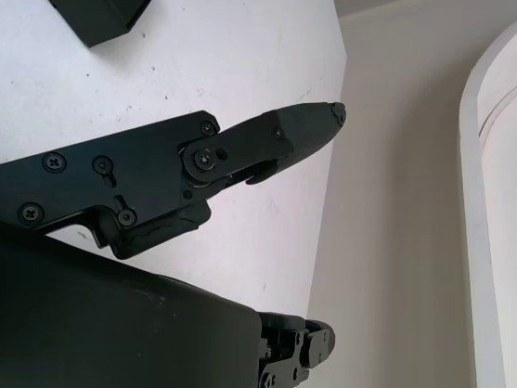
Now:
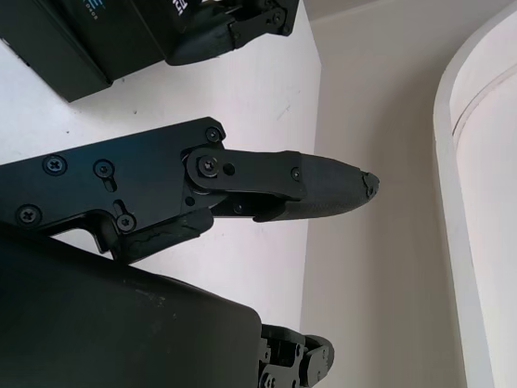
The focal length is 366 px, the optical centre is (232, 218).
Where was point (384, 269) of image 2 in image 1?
[399, 264]
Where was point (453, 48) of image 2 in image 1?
[486, 45]
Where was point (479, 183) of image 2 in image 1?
[504, 183]
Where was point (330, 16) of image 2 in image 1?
[361, 11]
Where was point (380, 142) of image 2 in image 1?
[403, 138]
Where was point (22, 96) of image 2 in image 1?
[47, 34]
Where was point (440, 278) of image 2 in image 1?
[456, 275]
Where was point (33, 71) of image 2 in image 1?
[57, 10]
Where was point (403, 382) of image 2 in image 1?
[410, 377]
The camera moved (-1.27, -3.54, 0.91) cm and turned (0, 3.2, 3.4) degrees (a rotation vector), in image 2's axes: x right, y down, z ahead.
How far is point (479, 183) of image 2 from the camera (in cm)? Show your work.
In image 1: (504, 183)
Lens distortion: small
With the camera's turn undone = (504, 183) rotated by (0, -3.2, -3.4) degrees = (471, 169)
Shift in y = 169 - 183 = -14 px
Pixels from centre = 169 - 218 = -49 px
Depth = (focal length × move down - pixels from centre × move ahead) / shift = (366 × (-3.54) - (-49) × 0.91) / (-14) = (-1295.64 - (-44.59)) / (-14) = -1251.05 / (-14) = 89.4 cm
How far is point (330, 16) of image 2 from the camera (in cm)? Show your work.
In image 1: (361, 11)
Lens distortion: small
With the camera's turn undone = (361, 11) rotated by (0, -3.2, -3.4) degrees = (326, 8)
Shift in y = 8 - 16 = -8 px, too small to triangulate
Estimated depth ≈ 144.0 cm
